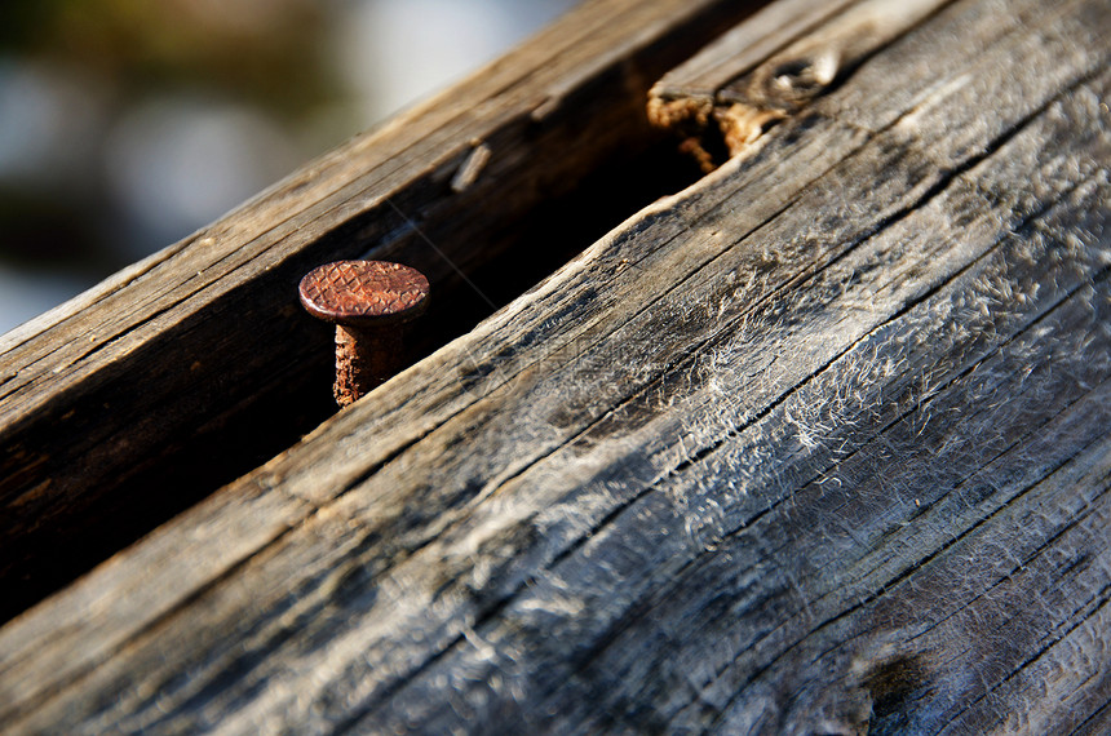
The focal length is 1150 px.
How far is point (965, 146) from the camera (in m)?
0.092
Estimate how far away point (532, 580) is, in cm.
7.0
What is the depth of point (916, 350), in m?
0.082
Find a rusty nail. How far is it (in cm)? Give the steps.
Position in the image: (364, 318)
Endpoints: (362, 395), (367, 261)
Apparent span = sqrt((367 - 362)**2 + (395 - 261)**2) = 134 px
Physical span ~ 1.0 cm
Distance = focal length * physical span / apparent span = 1150 * 1.0 / 134 = 8.6 cm
